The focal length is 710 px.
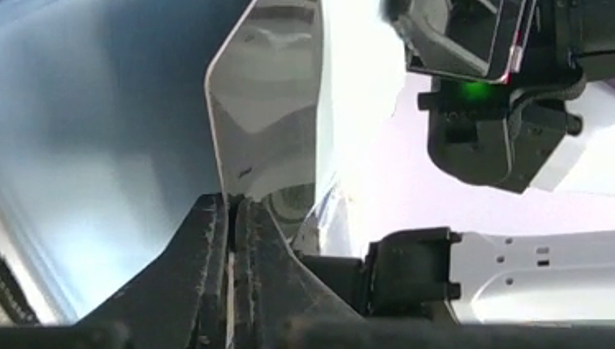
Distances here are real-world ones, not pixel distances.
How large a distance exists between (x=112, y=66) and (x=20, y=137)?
2.1 cm

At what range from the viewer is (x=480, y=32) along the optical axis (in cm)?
25.7

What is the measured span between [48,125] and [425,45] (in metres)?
0.136

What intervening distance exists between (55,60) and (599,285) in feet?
1.572

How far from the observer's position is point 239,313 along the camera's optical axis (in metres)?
0.086

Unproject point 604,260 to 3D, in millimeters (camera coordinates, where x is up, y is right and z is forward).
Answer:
(-59, 206, 523)

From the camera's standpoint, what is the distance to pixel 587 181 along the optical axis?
419 mm

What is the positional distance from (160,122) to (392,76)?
10.1 centimetres

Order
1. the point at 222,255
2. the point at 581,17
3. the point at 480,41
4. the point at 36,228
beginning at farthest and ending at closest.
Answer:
the point at 581,17
the point at 480,41
the point at 36,228
the point at 222,255

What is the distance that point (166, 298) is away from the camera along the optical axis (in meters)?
0.088

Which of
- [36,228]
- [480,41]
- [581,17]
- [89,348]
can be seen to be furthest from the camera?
[581,17]

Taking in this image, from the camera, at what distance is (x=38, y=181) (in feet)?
0.410

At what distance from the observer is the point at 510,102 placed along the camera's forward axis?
376 mm

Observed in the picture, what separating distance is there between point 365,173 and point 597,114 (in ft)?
1.723

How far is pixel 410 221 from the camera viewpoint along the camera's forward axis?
36.63 inches

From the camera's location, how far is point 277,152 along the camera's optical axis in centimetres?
15.4

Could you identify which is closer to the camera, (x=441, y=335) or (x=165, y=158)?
(x=441, y=335)

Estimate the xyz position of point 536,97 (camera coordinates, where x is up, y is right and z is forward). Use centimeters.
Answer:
(4.0, 11.8, 37.8)

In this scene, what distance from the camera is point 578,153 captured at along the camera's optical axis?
403 mm

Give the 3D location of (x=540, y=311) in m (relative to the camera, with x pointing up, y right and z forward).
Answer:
(-0.097, 0.165, 0.537)

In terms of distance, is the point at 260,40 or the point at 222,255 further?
the point at 260,40

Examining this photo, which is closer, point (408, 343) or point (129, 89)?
point (408, 343)
